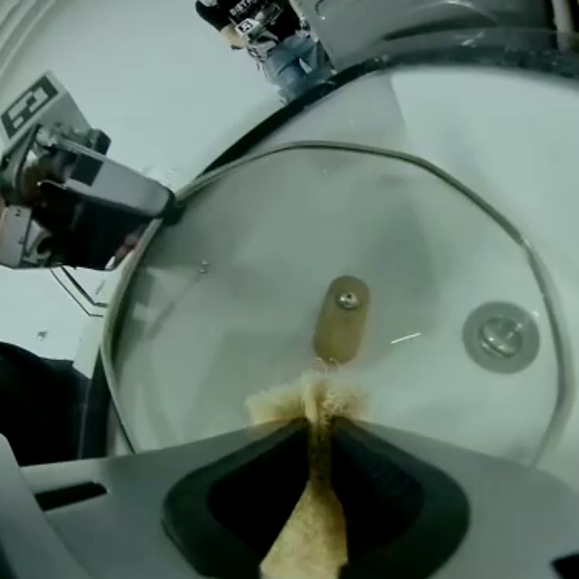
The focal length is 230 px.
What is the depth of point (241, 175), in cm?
20.7
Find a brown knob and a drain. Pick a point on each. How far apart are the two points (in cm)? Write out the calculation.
Brown knob: at (345, 317), depth ~ 19.5 cm
Drain: at (502, 334), depth ~ 15.3 cm
Offset across the image ~ 12.0 cm
Depth offset = 19.5 - 15.3 = 4.2 cm
Straight-line distance = sqrt(offset across the image**2 + depth offset**2) = sqrt(12.0**2 + 4.2**2) = 12.7 cm
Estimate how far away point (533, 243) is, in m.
0.144
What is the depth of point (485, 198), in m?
0.170
